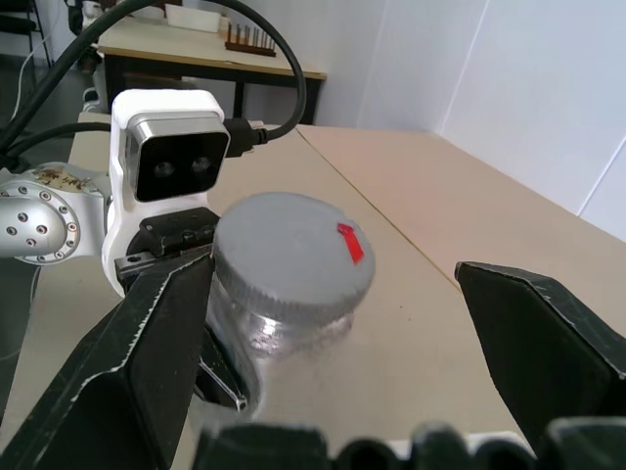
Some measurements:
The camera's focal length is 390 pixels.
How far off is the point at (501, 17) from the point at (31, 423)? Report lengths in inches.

About 38.9 in apart.

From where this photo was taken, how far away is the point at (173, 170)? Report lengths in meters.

Estimated at 0.165 m.

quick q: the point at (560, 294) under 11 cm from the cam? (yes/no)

yes

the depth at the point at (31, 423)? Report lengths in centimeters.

Around 5.2 cm.

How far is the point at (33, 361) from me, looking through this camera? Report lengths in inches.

Somewhere near 10.0 in.

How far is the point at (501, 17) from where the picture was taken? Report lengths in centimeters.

The camera is 79.8 cm from the point at (501, 17).

